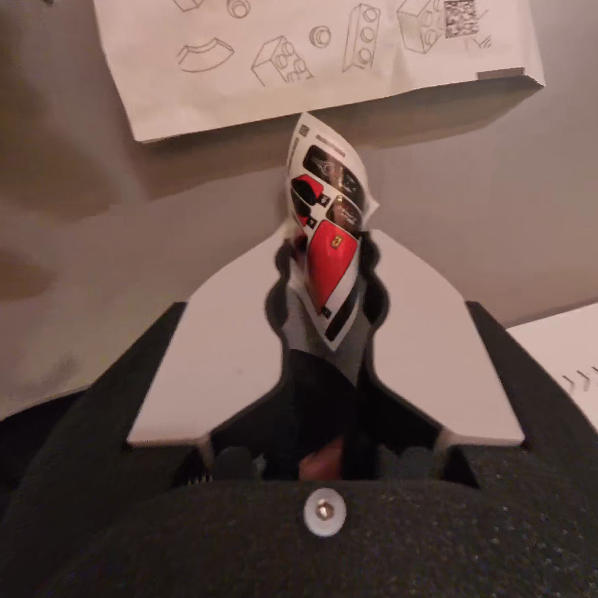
Q: Please tell me the depth of pixel x=91, y=68 as seen from the camera.
A: 144 millimeters
Q: How far off is pixel x=433, y=60 from pixel x=475, y=138?
A: 35 millimeters
Q: How much distance separates the camera from pixel x=106, y=237?
A: 154 millimeters
Q: How far off is pixel x=117, y=335 from whoever took this picture?
A: 160 millimeters
Q: How much is the distance from pixel x=415, y=368 to pixel x=106, y=237?
A: 137 millimeters
Q: Is pixel x=415, y=368 more in the foreground than pixel x=195, y=198?
A: yes
